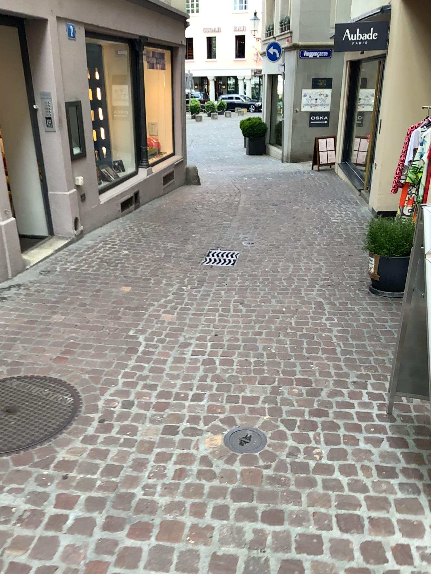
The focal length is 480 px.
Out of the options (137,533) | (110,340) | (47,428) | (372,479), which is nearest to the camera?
(137,533)

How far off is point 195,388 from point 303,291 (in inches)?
72.7

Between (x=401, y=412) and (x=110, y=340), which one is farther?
(x=110, y=340)

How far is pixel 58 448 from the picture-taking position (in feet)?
7.66

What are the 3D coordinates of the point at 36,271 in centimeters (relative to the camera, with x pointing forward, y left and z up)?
(491, 184, 10)

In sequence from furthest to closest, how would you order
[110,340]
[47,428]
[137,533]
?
[110,340], [47,428], [137,533]

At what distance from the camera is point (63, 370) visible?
3057 mm

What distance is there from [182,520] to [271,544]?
0.37 meters

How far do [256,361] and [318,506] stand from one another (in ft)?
4.32

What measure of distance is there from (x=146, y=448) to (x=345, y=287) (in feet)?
8.90

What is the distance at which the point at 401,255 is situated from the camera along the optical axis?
4078 mm

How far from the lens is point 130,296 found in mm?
4316

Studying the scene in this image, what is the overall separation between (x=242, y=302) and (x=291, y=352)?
39.1 inches

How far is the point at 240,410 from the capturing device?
2639 millimetres

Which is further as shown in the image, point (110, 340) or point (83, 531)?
point (110, 340)

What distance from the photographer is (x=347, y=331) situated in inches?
140

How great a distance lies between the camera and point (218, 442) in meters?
2.38

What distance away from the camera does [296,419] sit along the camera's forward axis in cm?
253

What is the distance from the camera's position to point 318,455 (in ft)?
7.36

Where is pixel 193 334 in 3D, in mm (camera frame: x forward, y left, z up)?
(3605, 162, -403)

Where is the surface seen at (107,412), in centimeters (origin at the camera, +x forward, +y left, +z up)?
(263, 59, -73)

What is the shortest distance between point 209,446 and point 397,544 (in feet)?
3.05
